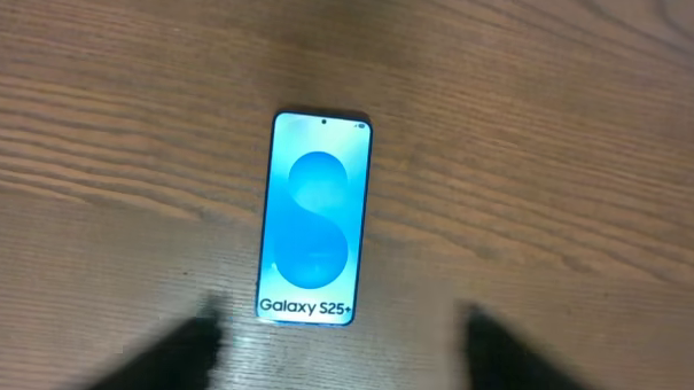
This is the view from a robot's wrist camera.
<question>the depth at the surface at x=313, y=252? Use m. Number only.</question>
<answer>0.279</answer>
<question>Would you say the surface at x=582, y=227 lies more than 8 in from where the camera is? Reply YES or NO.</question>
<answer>YES</answer>
